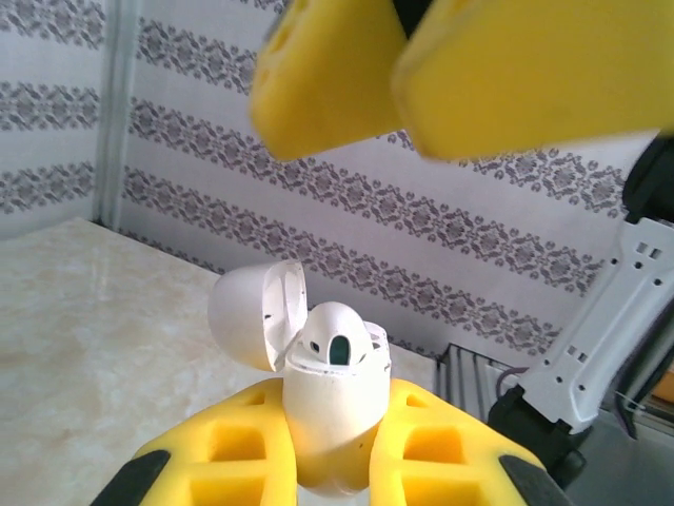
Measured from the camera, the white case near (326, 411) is 0.071 metres away.
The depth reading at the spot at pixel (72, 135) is 0.718 metres.
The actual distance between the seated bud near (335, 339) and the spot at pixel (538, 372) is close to 0.383 metres.
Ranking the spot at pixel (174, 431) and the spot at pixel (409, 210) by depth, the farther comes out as the spot at pixel (409, 210).
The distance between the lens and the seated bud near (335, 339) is 0.075 metres.
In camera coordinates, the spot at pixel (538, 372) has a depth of 0.390 metres.
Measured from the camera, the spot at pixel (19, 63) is 0.590 metres away.
